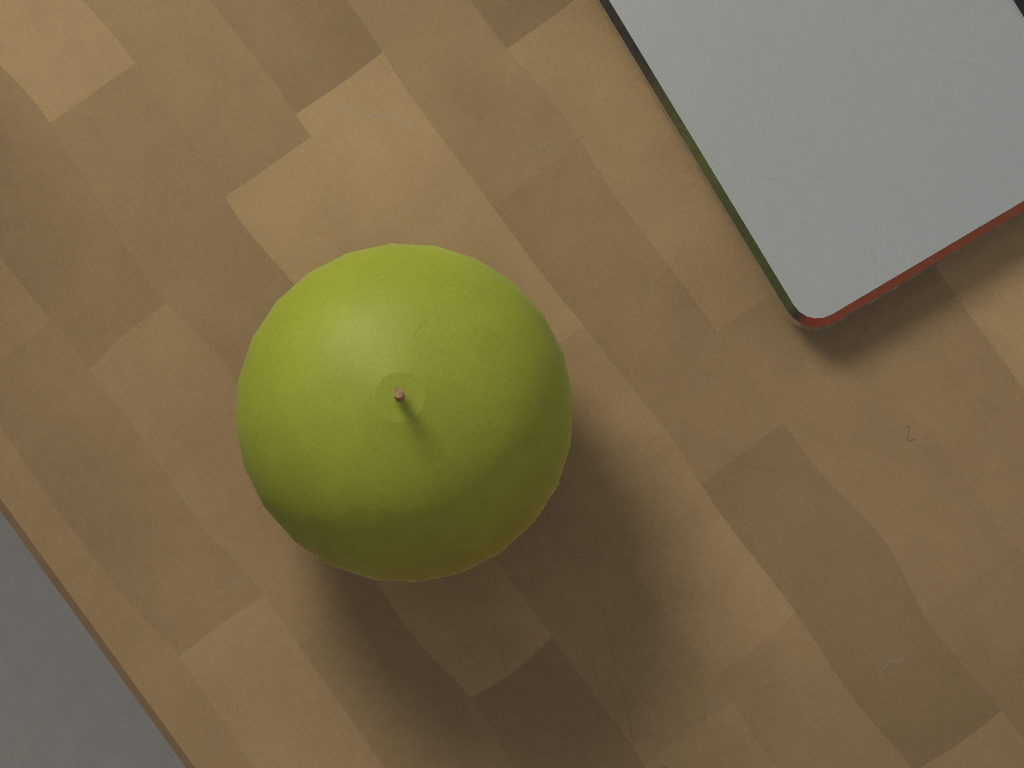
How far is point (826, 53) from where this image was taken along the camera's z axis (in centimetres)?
106.8

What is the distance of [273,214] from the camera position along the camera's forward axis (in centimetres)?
107.6

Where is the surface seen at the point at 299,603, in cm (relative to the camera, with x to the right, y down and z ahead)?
(-5.4, 5.6, 106.6)

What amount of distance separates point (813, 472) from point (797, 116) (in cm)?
9.1

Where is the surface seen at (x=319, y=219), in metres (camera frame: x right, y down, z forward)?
(-0.050, -0.042, 1.076)

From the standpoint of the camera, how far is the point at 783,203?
106.4 cm

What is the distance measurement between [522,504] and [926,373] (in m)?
0.12

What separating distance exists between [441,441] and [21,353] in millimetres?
136

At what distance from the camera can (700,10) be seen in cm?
106.9

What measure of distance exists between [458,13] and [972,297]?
0.15m

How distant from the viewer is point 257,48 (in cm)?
108.1

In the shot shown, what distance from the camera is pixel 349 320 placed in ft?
3.28

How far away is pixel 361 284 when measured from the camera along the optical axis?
1.01m

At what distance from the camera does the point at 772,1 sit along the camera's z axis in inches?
42.10

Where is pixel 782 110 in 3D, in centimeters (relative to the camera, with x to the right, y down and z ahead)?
(6.9, -7.0, 106.6)

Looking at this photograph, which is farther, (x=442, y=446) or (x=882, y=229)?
(x=882, y=229)

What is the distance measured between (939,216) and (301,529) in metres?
0.18

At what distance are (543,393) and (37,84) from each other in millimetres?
169

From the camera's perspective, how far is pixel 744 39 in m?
1.07

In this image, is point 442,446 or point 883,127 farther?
point 883,127

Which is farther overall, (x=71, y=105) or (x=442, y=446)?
(x=71, y=105)
